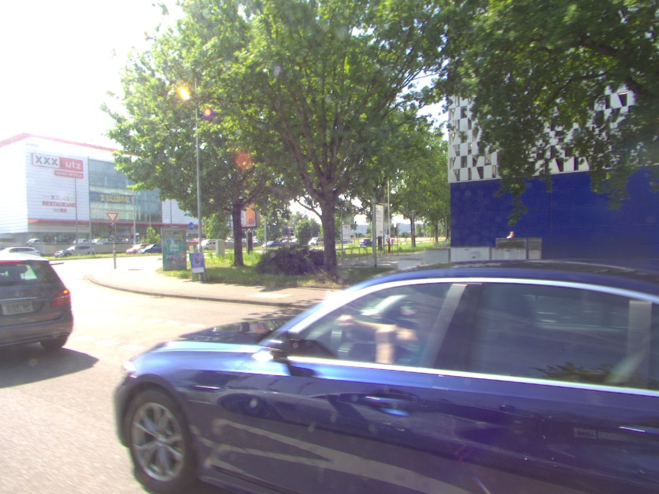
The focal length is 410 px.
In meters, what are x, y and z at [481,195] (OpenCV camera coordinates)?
(9.53, -3.13, 26.24)

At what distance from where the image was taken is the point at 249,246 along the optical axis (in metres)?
39.0

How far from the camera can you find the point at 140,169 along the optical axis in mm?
22210

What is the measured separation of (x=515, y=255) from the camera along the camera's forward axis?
11.8 m

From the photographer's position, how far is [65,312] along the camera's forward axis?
6.11m

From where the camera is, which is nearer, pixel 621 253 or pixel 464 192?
pixel 621 253

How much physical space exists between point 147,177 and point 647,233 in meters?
27.2

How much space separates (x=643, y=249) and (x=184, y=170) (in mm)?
27545

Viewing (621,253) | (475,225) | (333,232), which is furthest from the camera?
(475,225)

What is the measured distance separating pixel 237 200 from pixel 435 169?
2862cm

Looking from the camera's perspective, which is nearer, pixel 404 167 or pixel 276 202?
pixel 404 167

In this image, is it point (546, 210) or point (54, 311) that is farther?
point (546, 210)

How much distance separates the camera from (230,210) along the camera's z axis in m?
26.1

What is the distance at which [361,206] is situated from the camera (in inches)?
1780

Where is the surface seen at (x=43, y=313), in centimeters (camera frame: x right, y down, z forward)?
(-416, 92, 579)

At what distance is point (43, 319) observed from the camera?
580cm

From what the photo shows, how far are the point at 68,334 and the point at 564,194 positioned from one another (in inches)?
997

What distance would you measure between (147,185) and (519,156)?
20668 millimetres

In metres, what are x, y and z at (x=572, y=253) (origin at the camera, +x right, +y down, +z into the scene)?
(6.42, 0.18, 11.10)

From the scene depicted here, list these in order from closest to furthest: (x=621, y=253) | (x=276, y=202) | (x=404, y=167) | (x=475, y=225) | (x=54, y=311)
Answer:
(x=54, y=311), (x=621, y=253), (x=404, y=167), (x=475, y=225), (x=276, y=202)

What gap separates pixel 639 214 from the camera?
22.4 metres

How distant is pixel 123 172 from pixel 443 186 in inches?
1702

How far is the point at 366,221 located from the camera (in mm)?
46270
